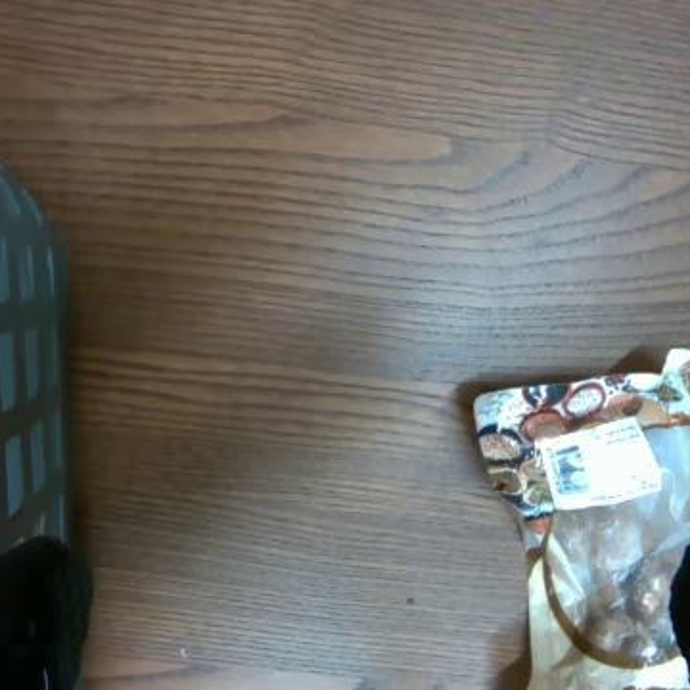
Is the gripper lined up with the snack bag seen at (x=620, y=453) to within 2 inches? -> No
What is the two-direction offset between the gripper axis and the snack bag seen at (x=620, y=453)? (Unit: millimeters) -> 112 millimeters right, 99 millimeters down
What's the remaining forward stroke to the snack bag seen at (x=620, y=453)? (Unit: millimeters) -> ~167 millimeters
